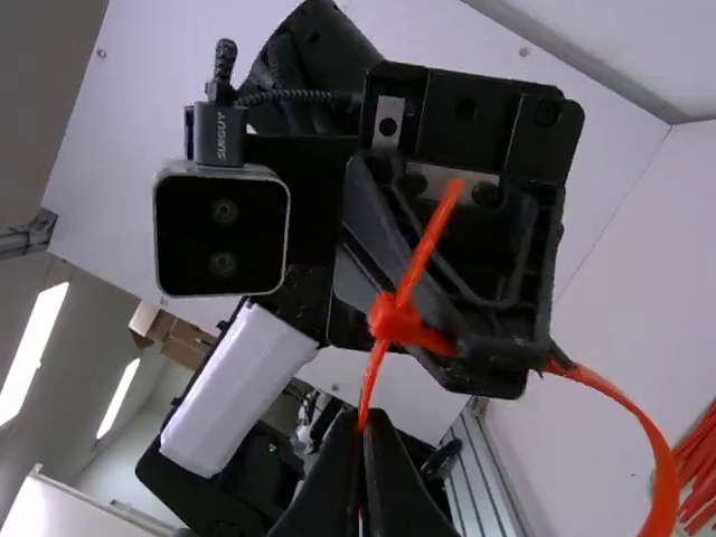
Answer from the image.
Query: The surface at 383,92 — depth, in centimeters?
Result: 14.2 cm
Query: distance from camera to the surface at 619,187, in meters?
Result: 0.806 m
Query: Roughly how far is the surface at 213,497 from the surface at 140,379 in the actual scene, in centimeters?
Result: 477.4 cm
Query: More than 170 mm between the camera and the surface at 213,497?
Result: yes
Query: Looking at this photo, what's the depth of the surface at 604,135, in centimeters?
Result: 79.0 cm
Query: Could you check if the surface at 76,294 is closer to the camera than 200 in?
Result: yes
